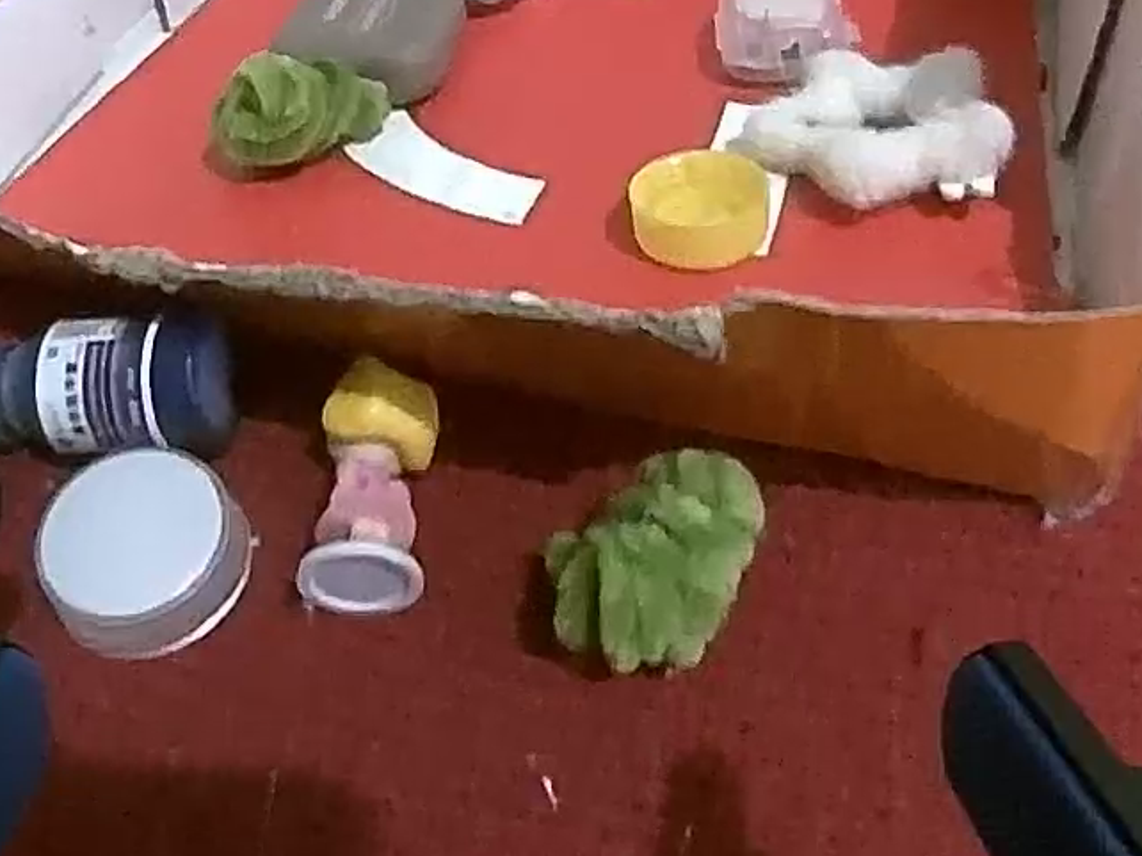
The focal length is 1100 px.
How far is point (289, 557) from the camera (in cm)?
19.5
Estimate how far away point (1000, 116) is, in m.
0.22
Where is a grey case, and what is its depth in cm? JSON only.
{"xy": [369, 34], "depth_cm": 28.0}
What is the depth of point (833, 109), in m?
0.25
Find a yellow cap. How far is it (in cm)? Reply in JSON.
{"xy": [698, 209], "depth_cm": 23.7}
